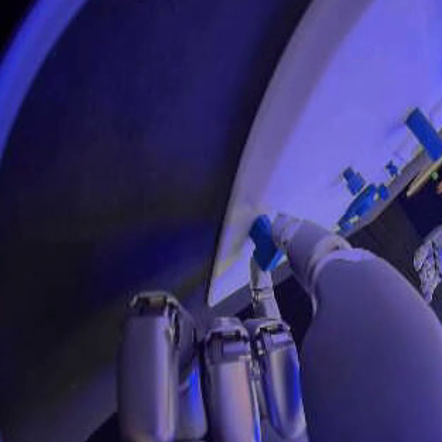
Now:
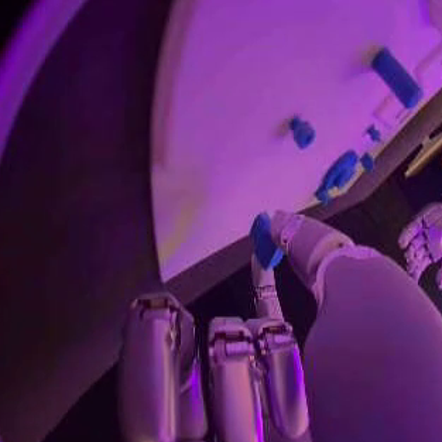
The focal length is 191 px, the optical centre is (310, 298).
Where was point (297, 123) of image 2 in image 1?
[351, 175]
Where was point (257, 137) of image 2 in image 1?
[317, 185]
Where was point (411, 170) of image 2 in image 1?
[412, 190]
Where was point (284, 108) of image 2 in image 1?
[342, 162]
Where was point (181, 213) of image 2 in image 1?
[239, 248]
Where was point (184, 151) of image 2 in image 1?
[265, 197]
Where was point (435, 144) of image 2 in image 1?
[435, 164]
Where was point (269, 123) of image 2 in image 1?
[328, 174]
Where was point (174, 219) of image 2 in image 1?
[232, 253]
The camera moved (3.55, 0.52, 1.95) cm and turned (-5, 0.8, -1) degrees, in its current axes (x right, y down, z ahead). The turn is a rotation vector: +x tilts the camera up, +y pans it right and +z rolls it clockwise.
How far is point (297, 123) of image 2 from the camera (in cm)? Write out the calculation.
Same point in image 1: (351, 175)
Lens distortion: too large to triangulate
Estimated depth ≈ 9.7 cm
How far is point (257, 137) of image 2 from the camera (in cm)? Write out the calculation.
Same point in image 1: (317, 185)
Lens distortion: too large to triangulate
Estimated depth ≈ 9.6 cm
